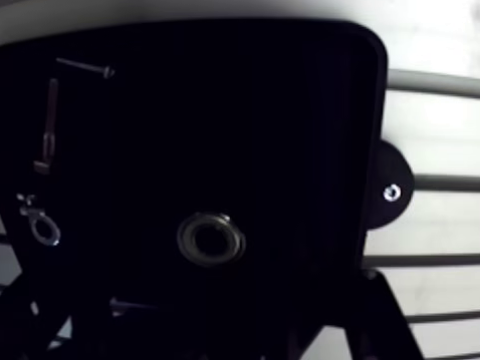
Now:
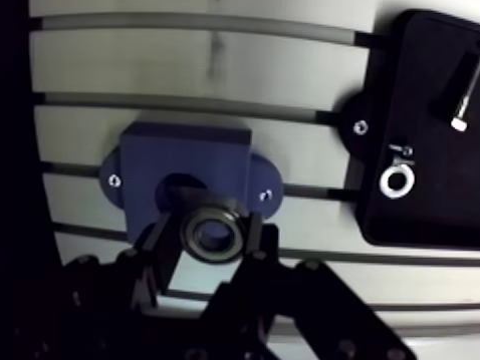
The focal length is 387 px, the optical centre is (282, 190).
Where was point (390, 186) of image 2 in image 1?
[41, 234]
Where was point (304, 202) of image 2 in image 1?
[1, 247]
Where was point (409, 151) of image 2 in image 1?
[32, 200]
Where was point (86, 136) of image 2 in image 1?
out of view
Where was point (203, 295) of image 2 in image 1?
out of view
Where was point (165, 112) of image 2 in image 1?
out of view
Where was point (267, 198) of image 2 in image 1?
out of view
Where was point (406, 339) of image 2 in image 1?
out of view
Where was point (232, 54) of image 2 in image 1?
out of view
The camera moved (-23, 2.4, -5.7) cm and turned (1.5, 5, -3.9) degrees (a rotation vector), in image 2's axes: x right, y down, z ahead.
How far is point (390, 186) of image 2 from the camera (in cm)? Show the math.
Same point in image 1: (41, 234)
Lens distortion: too large to triangulate
Estimated depth ≈ 23.9 cm
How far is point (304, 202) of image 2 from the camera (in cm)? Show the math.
Same point in image 1: (1, 247)
Lens distortion: too large to triangulate
Estimated depth ≈ 25.2 cm
